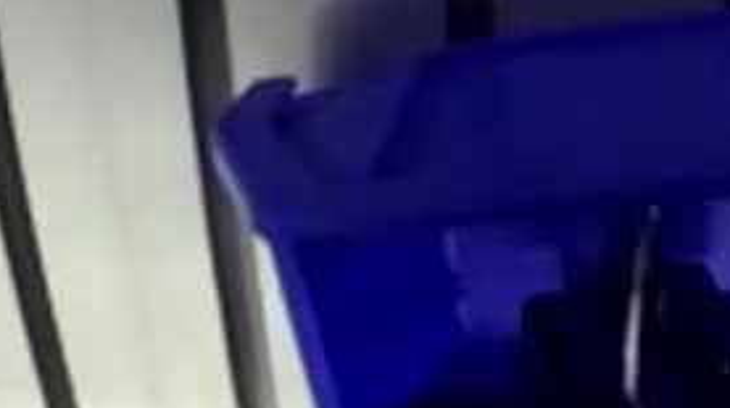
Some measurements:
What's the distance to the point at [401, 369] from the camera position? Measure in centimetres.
18.3 cm

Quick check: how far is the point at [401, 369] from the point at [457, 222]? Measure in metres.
0.074 m

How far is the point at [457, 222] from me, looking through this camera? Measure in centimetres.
11.4 cm

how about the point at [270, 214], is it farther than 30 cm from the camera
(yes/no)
no

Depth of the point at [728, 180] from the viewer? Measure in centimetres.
10.6 cm

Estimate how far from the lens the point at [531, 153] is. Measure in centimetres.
12.4 cm

